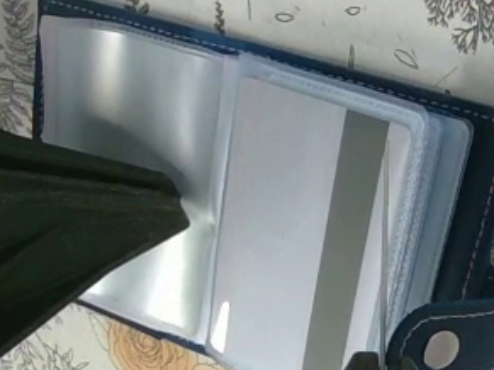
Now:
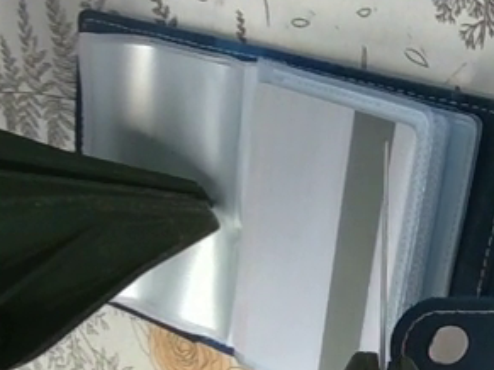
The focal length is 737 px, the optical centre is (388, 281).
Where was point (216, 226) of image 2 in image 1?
[187, 223]
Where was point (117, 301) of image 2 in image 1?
[78, 297]
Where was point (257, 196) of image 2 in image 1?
[237, 192]
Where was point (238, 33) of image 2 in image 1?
[216, 24]
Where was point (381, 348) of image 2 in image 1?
[372, 348]
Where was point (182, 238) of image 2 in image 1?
[152, 236]
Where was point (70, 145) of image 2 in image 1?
[25, 131]
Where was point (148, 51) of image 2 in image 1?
[118, 39]
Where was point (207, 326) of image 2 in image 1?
[175, 323]
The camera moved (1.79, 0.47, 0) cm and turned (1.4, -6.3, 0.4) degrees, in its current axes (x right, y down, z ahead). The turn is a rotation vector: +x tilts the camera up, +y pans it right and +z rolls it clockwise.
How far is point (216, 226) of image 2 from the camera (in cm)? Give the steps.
In image 1: (187, 223)
Lens distortion: small
Without the rotation = (187, 223) rotated by (-1.4, 6.3, -0.4) degrees = (272, 243)
Shift in x = 272 − 216 = 56 px
Pixels from centre = 272 − 388 = -116 px
Depth = (focal length × move right − pixels from centre × move ahead) / shift = (737 × 1.79 − (-116) × 0) / 56 = (1319.23 − 0) / 56 = 1319.23 / 56 = 23.6 cm
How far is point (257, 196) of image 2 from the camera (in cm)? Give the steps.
In image 1: (237, 192)
Lens distortion: small
Without the rotation = (237, 192) rotated by (-1.4, 6.3, -0.4) degrees = (320, 212)
Shift in x = 320 − 257 = 63 px
Pixels from centre = 320 − 388 = -68 px
Depth = (focal length × move right − pixels from centre × move ahead) / shift = (737 × 1.79 − (-68) × 0) / 63 = (1319.23 − 0) / 63 = 1319.23 / 63 = 20.9 cm
